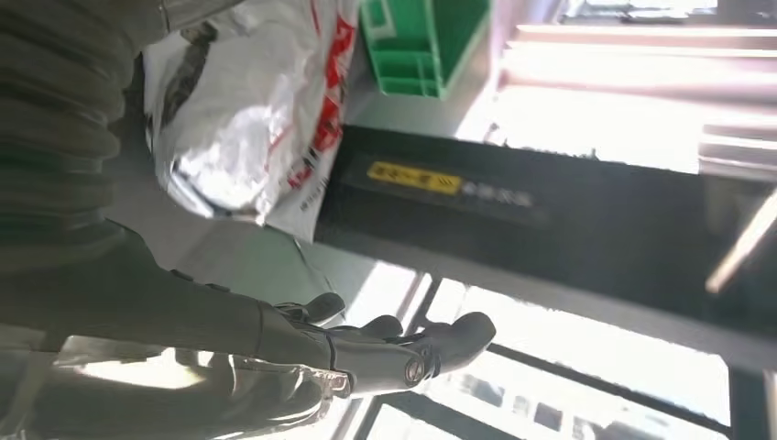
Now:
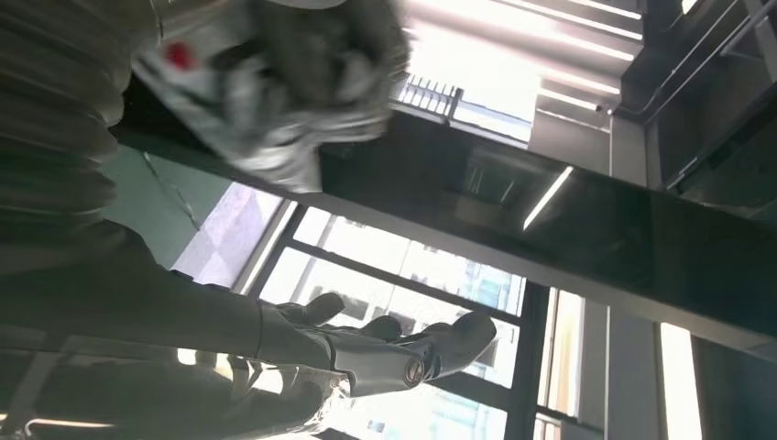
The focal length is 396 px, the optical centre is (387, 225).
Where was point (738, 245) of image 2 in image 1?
out of view
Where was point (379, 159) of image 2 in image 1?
[588, 225]
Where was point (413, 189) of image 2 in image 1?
[653, 265]
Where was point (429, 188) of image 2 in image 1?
[679, 263]
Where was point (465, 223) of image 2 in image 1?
[765, 317]
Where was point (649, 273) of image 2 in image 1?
out of view
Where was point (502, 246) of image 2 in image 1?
out of view
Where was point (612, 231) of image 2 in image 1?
out of view
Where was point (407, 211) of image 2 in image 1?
[652, 299]
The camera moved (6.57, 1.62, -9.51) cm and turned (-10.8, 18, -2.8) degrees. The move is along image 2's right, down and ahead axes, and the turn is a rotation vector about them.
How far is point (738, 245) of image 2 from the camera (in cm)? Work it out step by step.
Same point in image 1: out of view, so can't triangulate
Depth ≈ 41.7 cm
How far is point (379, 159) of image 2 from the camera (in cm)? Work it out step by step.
Same point in image 1: (588, 225)
Lens distortion: small
Corrected for the turn = (588, 225) rotated by (10.8, -18, 2.8) degrees = (452, 159)
Disparity in x = 452 - 379 = 73 px
Pixels from centre = 452 - 387 = 65 px
Depth = (focal length * move right - pixels from centre * move ahead) / disparity = (396 * 6.57 - 65 * (-9.51)) / 73 = (2601.72 - (-618.15)) / 73 = 3219.87 / 73 = 44.1 cm
